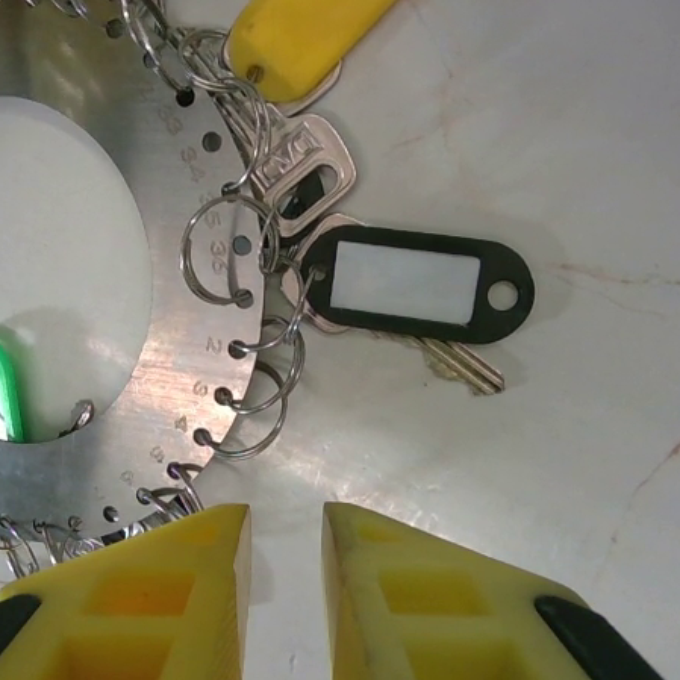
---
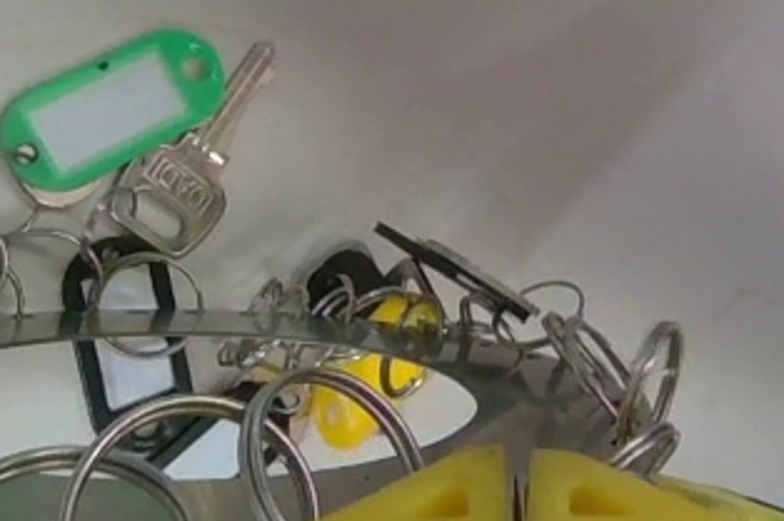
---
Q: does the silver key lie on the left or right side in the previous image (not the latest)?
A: right
